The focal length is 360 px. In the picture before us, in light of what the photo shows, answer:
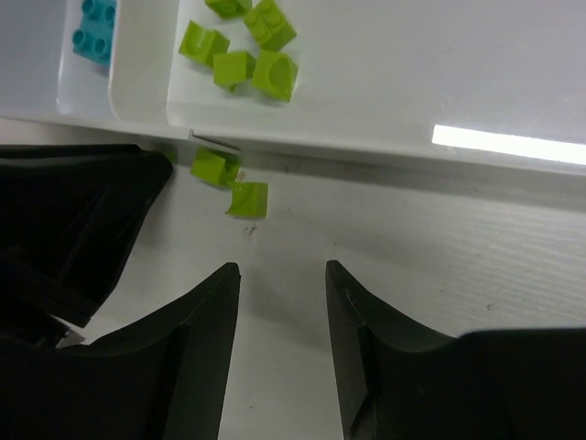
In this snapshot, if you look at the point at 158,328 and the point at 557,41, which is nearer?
the point at 158,328

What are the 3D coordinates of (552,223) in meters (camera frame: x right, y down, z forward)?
(0.096, 0.000, 0.133)

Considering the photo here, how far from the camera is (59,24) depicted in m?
0.210

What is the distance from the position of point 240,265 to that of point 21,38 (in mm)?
172

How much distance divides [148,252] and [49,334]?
0.069m

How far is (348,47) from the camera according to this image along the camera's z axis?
0.154 meters

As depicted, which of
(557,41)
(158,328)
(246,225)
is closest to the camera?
(158,328)

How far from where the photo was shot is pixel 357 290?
0.355ft

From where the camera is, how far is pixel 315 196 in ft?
0.542

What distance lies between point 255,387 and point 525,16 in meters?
0.196

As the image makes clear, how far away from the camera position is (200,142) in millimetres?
143

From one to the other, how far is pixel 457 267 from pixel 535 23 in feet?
0.310

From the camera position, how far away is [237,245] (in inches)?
7.10

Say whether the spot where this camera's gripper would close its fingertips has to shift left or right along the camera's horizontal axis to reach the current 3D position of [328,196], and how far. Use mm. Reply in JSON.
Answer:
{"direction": "right", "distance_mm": 20}

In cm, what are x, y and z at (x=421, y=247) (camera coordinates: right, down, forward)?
(5.3, 1.0, 15.0)

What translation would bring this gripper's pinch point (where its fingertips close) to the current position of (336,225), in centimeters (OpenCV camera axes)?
(2.4, -1.8, 1.3)

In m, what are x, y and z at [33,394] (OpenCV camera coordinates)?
(-0.026, 0.017, 0.036)

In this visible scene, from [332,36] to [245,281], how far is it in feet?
0.393

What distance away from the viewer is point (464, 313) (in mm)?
145

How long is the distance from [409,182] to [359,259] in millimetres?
39

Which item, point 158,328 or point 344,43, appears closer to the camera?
point 158,328

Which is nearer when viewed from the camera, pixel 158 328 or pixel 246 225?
pixel 158 328

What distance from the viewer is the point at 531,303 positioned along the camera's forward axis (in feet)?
0.449

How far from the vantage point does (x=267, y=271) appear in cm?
17.5

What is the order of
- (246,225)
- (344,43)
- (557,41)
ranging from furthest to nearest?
1. (246,225)
2. (344,43)
3. (557,41)

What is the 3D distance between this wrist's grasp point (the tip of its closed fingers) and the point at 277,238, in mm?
26

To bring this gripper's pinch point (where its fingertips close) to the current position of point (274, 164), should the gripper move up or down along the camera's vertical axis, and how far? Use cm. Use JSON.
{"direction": "up", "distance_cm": 4.7}
